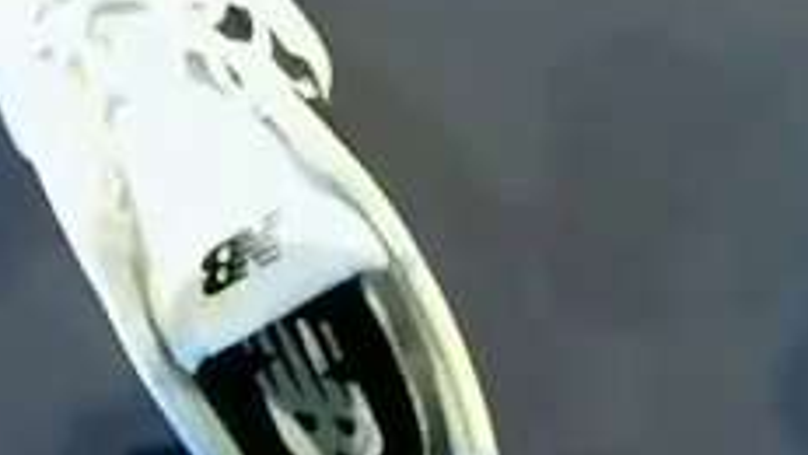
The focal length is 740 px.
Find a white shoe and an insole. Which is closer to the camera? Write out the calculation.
White shoe: pixel (271, 302), depth ≈ 15.6 cm
Insole: pixel (320, 407), depth ≈ 21.7 cm
Depths: 15.6 < 21.7
Closer: white shoe
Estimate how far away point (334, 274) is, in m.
0.161
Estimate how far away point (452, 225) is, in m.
0.274
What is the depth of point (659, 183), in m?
0.285
